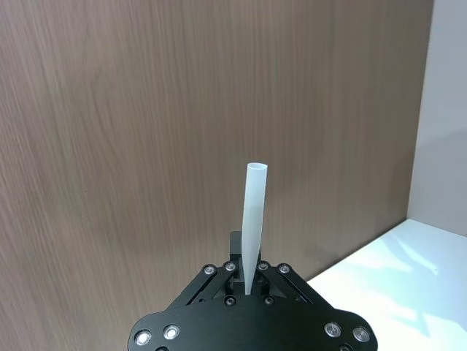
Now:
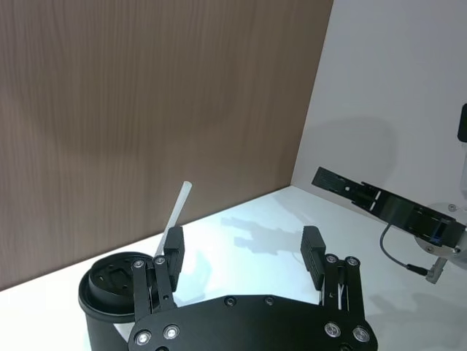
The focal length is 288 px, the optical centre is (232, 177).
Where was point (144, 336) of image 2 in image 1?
on the gripper
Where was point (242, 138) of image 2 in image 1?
[338, 182]
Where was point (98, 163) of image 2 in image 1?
[172, 259]
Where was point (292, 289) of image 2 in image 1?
out of view
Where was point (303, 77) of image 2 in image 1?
[406, 88]
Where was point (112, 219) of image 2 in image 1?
hidden
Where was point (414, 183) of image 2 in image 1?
out of view
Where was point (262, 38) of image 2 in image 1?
[345, 59]
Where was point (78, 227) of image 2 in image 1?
hidden
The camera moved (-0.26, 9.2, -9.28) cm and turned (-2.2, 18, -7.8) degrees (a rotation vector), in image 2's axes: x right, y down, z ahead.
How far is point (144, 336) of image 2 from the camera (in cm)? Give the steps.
In image 1: it moves with the camera, so can't triangulate
Depth by eye ≈ 10.2 cm
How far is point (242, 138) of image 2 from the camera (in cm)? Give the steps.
In image 1: (338, 182)
Lens distortion: small
Without the rotation = (338, 182) rotated by (2.2, -18, 7.8) degrees = (243, 178)
Parallax in y = 178 - 138 = 40 px
Pixels from centre = 178 - 177 = 1 px
Depth = (focal length · move down - pixels from centre · move ahead) / parallax = (288 · 9.2 - 1 · (-9.28)) / 40 = (2649.6 - (-9.28)) / 40 = 2658.88 / 40 = 66.5 cm
